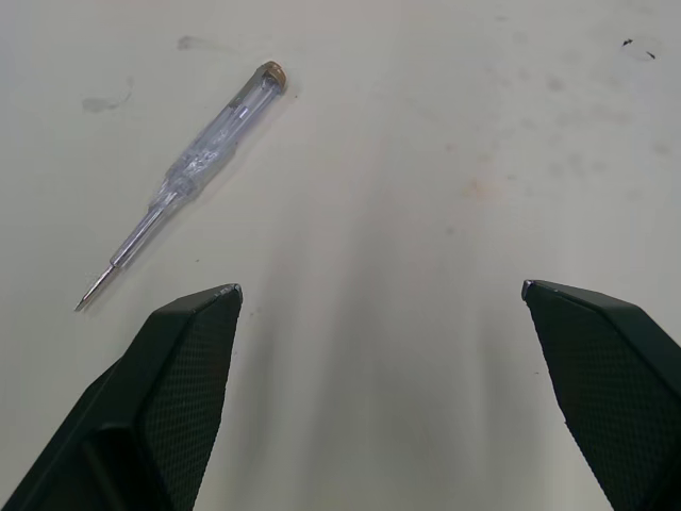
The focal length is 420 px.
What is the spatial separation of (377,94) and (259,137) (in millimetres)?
56

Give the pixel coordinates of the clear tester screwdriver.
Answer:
[186,176]

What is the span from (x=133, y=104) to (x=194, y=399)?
17.2cm

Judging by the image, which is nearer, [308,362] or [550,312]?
[550,312]

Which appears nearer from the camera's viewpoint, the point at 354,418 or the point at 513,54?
the point at 354,418

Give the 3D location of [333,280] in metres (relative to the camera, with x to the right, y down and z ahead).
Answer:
(-0.003, 0.010, 0.157)

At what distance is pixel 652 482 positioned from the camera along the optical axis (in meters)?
0.062

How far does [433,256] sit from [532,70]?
10.3 cm

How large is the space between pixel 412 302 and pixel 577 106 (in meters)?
0.115

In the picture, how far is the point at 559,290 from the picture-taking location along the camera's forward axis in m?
0.090

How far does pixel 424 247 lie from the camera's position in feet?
0.522

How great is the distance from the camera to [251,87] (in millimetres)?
185

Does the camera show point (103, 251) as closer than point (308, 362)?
No

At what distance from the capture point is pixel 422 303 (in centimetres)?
15.0

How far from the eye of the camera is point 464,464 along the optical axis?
0.124 metres

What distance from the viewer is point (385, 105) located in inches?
7.32

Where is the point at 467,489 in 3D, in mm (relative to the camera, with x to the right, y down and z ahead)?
(36, 68, 120)

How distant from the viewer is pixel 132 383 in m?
0.060
